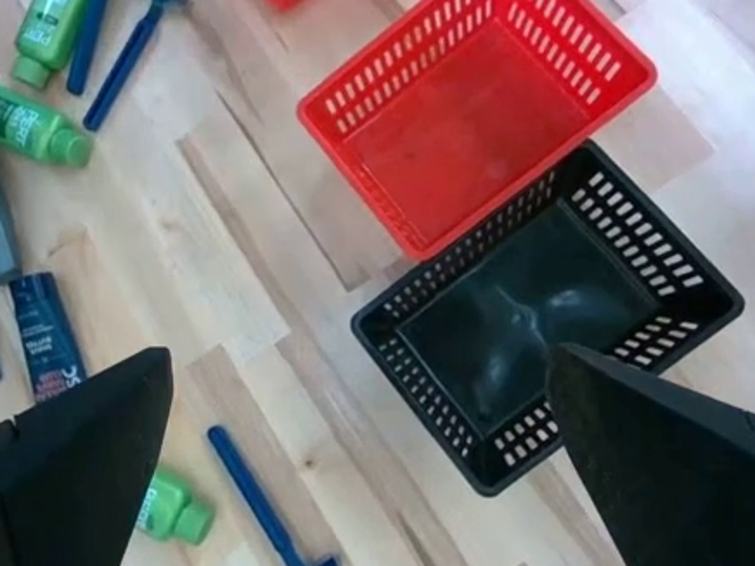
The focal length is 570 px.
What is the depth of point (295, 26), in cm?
38.0
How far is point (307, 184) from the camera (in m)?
0.37
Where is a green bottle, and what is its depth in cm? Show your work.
Location: (4, 116)
Endpoints: (17, 149), (38, 103)
Size in the image = sqrt((38 - 17)^2 + (149 - 103)^2) = 51 px
Actual size ≈ 3.5 cm
Distance = focal length * actual size / size in the image = 570 * 3.5 / 51 = 39.1 cm
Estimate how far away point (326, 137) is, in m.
0.33
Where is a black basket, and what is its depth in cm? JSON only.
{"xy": [577, 269], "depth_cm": 32.3}
